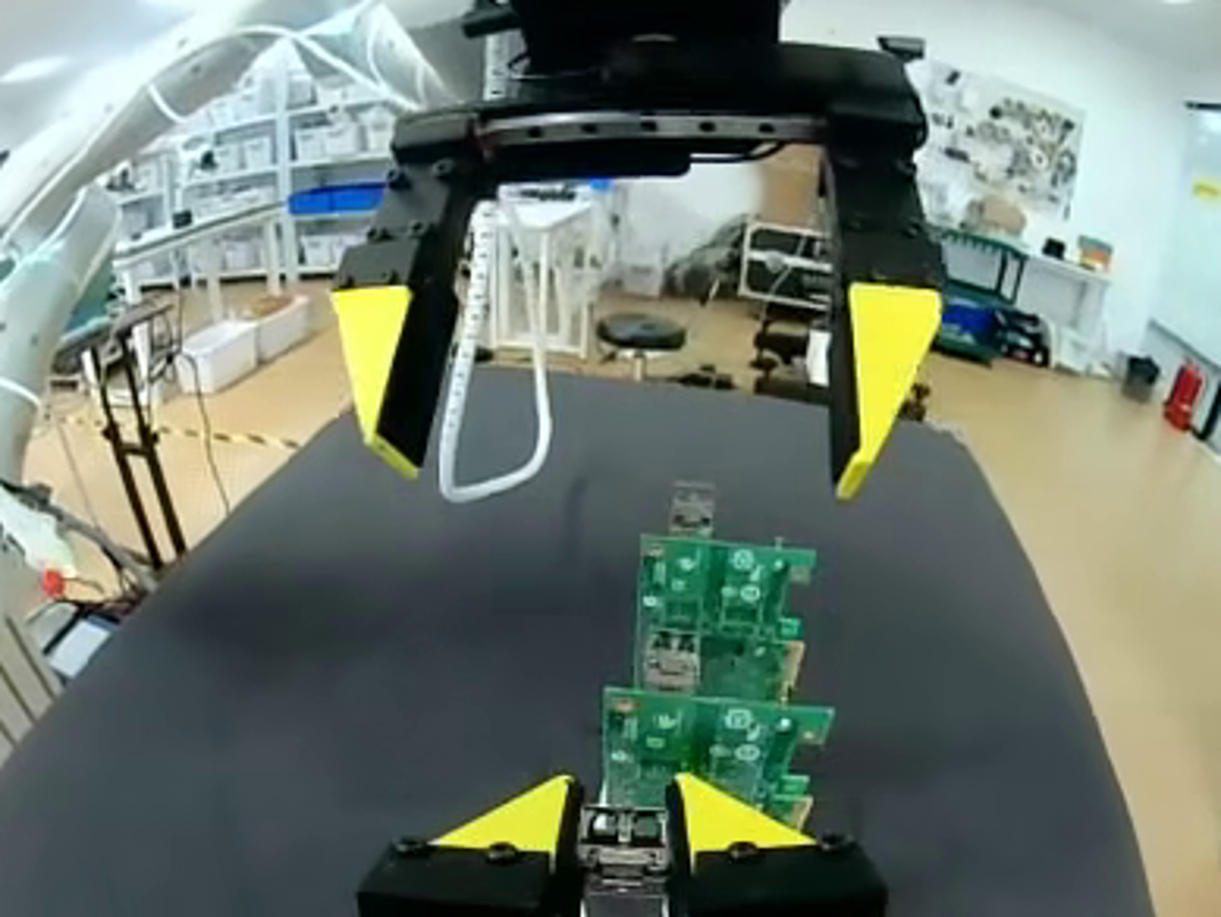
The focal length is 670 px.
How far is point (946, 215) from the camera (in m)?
3.644
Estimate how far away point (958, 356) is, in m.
3.582
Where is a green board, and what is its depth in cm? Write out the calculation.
Position in the image: (660, 736)
Endpoints: (605, 746), (789, 764)
Size in pixels = sqrt((789 - 605)**2 + (764 - 746)**2) = 185 px
Actual size ~ 5.7 cm
Depth = focal length * actual size / size in pixels = 670 * 5.7 / 185 = 20.6 cm
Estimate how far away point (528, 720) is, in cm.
35.3
